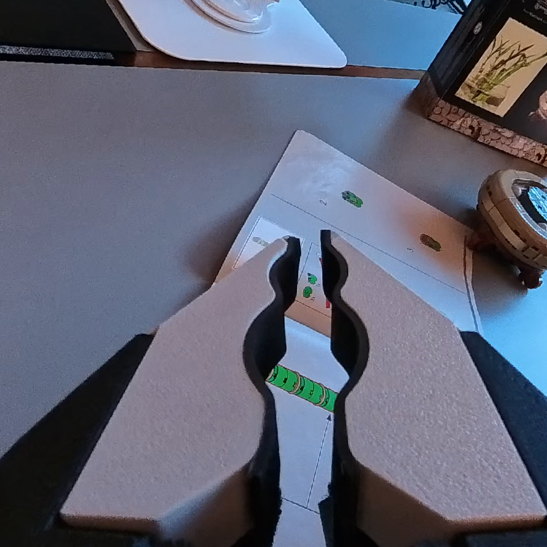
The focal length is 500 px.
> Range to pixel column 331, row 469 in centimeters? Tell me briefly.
That's 24.4 centimetres.
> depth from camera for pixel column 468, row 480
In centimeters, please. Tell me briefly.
Pixel column 468, row 480 sits about 6.6 centimetres away.
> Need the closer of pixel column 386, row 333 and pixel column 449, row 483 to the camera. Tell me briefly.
It's pixel column 449, row 483.
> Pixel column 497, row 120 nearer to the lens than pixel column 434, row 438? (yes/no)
No.
